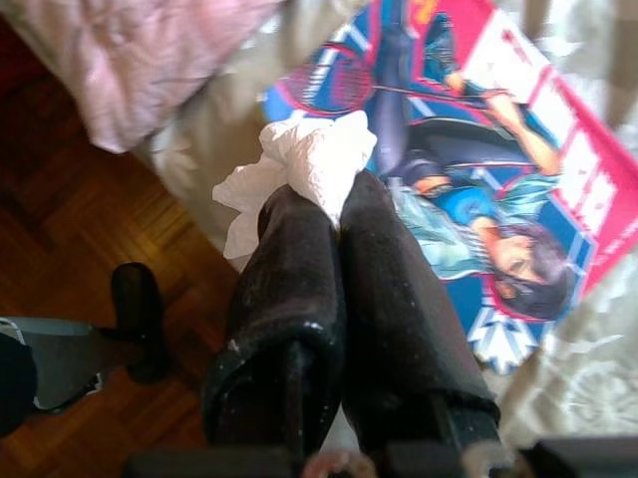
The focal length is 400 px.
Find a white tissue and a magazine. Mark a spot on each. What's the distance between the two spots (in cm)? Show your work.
White tissue: pixel (315, 154), depth: about 8.0 cm
Magazine: pixel (512, 188), depth: about 23.1 cm
Difference across the image: about 11.4 cm
Depth difference = 23.1 - 8.0 = 15.1 cm
Total distance = sqrt(difference across the image^2 + depth difference^2) = sqrt(11.4^2 + 15.1^2) = 18.9 cm
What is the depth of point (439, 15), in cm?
22.7
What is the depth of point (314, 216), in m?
0.064
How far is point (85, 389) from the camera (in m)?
0.461
